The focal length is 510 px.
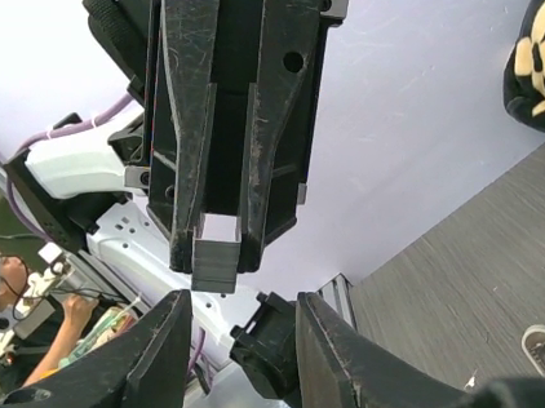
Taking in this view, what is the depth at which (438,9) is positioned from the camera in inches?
28.12

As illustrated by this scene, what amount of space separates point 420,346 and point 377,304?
14.1 cm

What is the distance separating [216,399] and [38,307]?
382mm

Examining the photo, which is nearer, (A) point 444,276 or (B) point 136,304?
(A) point 444,276

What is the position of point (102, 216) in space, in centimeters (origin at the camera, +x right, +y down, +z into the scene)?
(-18.1, 1.3, 53.4)

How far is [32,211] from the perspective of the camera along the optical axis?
0.52 metres

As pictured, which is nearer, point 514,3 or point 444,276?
point 444,276

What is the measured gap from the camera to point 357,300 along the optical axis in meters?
0.74

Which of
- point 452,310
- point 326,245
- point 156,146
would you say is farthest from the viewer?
point 326,245

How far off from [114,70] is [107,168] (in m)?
0.35

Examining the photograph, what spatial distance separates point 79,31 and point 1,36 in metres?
0.12

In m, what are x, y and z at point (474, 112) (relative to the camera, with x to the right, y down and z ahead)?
(0.291, -0.130, 0.753)

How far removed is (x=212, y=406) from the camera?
2.603ft

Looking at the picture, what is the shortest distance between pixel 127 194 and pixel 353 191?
1.228 ft

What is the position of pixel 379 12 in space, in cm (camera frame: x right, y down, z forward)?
(14.5, -26.1, 71.8)

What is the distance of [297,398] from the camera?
0.51 meters

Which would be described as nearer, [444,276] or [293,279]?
[444,276]

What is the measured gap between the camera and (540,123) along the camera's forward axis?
0.64 m

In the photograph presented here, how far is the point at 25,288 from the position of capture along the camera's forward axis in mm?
915

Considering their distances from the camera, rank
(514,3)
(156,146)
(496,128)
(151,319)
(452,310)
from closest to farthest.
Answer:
(151,319) → (156,146) → (452,310) → (514,3) → (496,128)

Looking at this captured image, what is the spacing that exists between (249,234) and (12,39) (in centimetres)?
72.6

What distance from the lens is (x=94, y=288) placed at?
0.91 meters

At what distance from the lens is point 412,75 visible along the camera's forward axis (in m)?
0.74
